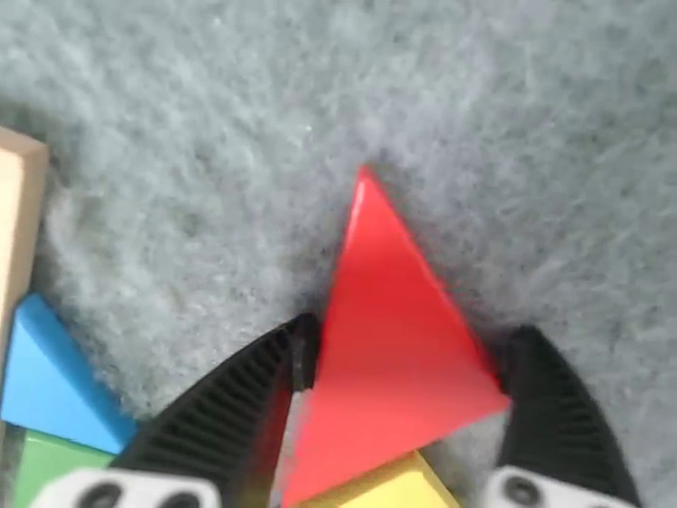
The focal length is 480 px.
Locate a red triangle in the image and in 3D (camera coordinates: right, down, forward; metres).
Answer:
[397,350], at (0.011, 0.022, 0.108)

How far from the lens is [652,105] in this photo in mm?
94

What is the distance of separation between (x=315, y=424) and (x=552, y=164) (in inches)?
3.20

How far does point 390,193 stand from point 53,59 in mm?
70

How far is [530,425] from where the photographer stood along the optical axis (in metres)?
0.088

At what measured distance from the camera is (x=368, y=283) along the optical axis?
10.1 centimetres

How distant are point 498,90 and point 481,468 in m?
0.099

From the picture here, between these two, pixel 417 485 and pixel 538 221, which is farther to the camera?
pixel 417 485

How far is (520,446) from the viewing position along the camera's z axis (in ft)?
0.274

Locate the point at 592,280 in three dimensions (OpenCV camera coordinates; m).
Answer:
(0.056, 0.006, 0.109)

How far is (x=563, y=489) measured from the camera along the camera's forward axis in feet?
0.240

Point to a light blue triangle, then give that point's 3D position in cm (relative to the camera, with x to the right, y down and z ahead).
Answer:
(53,375), at (-6.8, 2.8, 11.1)

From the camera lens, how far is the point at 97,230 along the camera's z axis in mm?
105

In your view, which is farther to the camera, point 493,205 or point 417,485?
point 417,485

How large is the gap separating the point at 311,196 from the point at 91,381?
71 mm

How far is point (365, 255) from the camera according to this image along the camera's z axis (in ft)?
0.322

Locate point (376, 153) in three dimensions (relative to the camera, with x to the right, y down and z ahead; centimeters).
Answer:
(0.6, -2.1, 9.8)

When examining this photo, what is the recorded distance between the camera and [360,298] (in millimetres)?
103
